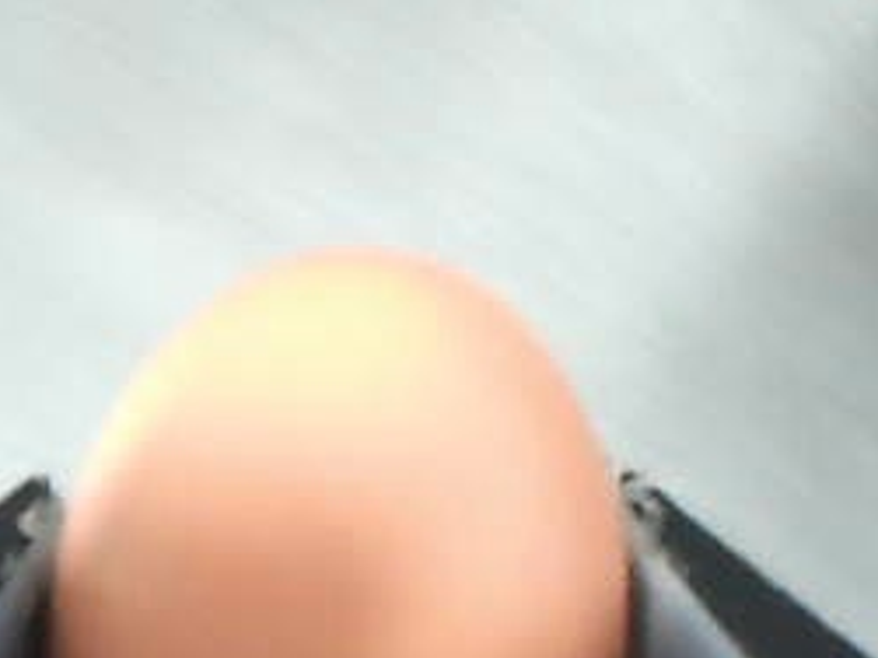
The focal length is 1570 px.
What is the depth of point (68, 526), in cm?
11.5
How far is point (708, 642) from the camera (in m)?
0.103
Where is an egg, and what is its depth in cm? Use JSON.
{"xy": [337, 635], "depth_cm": 9.8}
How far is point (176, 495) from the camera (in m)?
0.106
